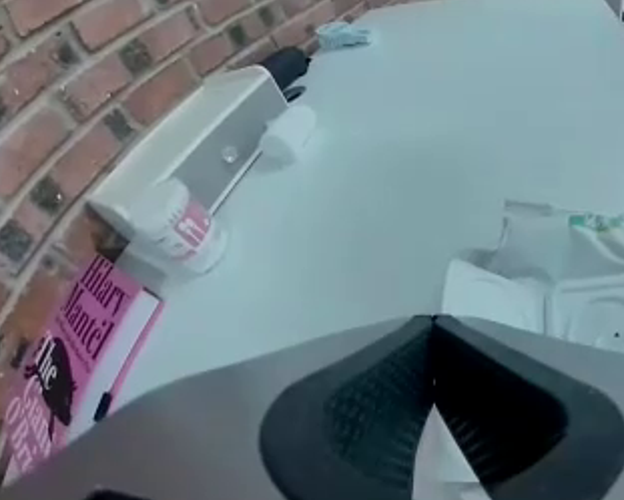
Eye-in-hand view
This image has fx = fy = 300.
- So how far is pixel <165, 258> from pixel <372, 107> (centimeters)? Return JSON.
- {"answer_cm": 29.0}
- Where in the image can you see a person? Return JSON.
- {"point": null}
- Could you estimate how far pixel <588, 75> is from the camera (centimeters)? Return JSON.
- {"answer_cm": 20.6}
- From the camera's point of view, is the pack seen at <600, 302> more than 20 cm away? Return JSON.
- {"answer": false}
